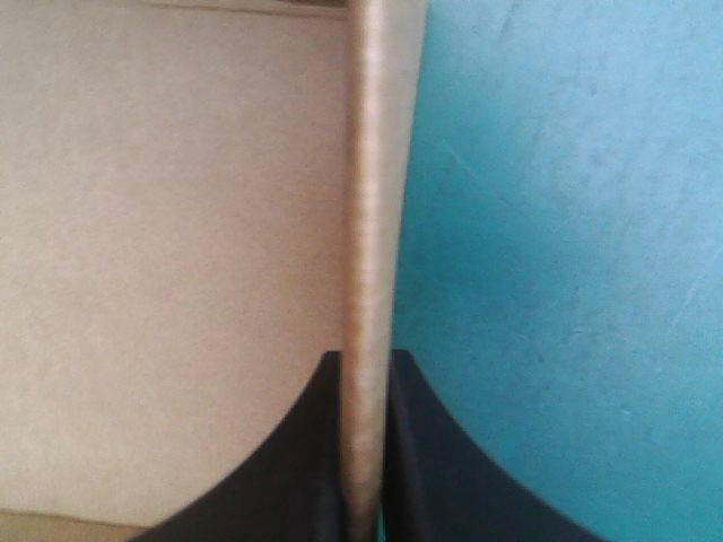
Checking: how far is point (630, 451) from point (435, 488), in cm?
12.2 centimeters
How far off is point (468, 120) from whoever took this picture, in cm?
15.0 centimeters
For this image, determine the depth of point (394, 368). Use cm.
10.7 centimeters
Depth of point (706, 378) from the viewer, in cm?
15.6 centimeters
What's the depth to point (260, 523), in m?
0.061 meters
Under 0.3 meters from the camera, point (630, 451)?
yep
